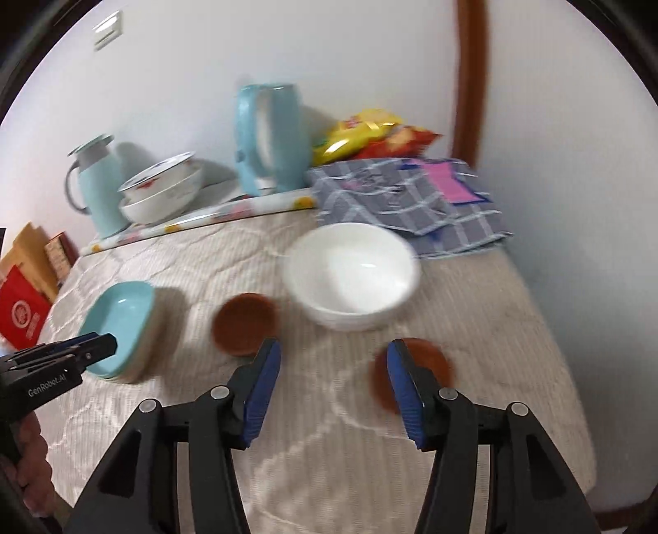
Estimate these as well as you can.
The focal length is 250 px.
### what depth is the spot at pixel (166, 323) at
Around 0.266 m

### Along the viewing direction, how far away is the spot at pixel (203, 416)?
Around 0.061 m

### Determine the additional camera distance of the spot at pixel (158, 363) over the spot at pixel (275, 446).
Around 0.050 m

### how far away is the spot at pixel (346, 110) from the camera in this shot
Around 0.457 m

### Compute the depth of the spot at pixel (270, 287) in camera coordinates.
Around 0.298 m

### In this picture, how far from the camera is the spot at pixel (415, 97)?
Around 0.439 m

